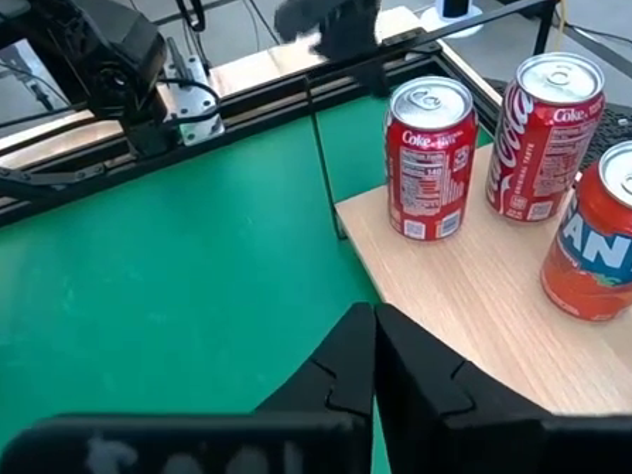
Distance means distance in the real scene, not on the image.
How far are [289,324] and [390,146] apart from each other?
0.609ft

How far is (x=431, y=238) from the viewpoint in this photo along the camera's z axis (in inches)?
15.17

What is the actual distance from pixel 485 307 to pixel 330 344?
0.303 m

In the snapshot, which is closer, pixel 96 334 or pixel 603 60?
pixel 96 334

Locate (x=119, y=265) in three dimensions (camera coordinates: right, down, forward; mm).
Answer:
(-205, 30, 483)

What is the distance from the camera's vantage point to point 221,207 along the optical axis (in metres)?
0.513

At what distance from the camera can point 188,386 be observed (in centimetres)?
39.3

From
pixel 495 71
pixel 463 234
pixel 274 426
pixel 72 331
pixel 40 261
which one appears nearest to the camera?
pixel 274 426

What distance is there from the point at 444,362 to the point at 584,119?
11.67 inches

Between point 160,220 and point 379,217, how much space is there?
0.250 m

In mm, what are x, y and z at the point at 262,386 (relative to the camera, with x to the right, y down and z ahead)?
(-45, 126, 384)

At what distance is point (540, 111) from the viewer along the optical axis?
11.88 inches

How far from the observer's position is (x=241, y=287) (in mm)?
446

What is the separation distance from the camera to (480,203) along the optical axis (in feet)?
1.350

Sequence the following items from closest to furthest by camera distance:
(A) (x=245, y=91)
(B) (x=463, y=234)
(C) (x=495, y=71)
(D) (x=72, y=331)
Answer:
(B) (x=463, y=234) < (D) (x=72, y=331) < (A) (x=245, y=91) < (C) (x=495, y=71)

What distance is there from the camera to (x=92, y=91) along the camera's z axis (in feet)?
1.553

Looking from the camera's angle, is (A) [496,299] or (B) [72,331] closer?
(A) [496,299]

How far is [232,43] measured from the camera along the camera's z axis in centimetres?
222.8

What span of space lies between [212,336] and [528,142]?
0.306 meters

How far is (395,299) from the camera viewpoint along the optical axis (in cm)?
36.5

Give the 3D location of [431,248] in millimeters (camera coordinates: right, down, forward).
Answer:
(99, 10, 390)

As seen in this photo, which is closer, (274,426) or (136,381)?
(274,426)

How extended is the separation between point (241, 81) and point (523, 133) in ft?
1.380
